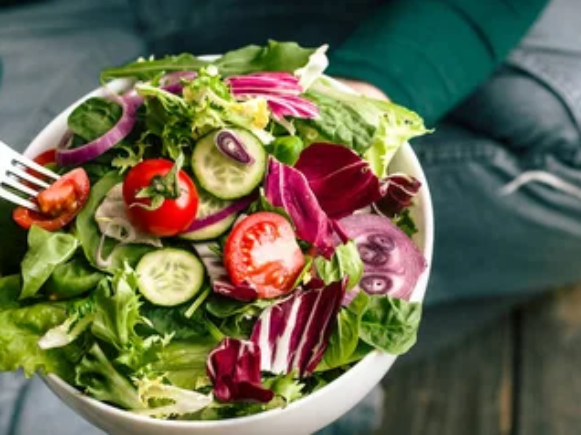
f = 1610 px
Prompt: Can you tell me whether the cherry tomato half seen at x=264, y=254 or the surface at x=68, y=74 is closer to the camera?
Response: cherry tomato half seen at x=264, y=254

Prompt: Check whether the distance from the camera to the bowl rim exceeds 1700 mm.
Response: no

Prompt: How far into the scene is the sliced cucumber seen at x=227, y=167, counting from the camera in mm? Leave out the unit.
Response: 777

